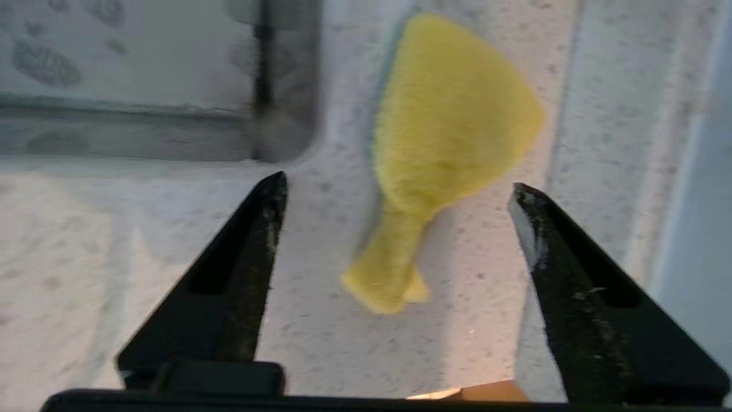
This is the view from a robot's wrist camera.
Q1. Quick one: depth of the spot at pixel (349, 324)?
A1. I'd estimate 14.1 centimetres.

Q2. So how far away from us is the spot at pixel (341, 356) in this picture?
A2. The spot at pixel (341, 356) sits about 14.5 centimetres away.

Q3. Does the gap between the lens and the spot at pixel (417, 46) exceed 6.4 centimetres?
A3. yes

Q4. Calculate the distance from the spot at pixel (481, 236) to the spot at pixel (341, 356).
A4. roughly 7.5 centimetres

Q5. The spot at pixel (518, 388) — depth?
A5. Estimated at 17.9 centimetres.

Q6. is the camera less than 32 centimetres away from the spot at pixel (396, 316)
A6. yes

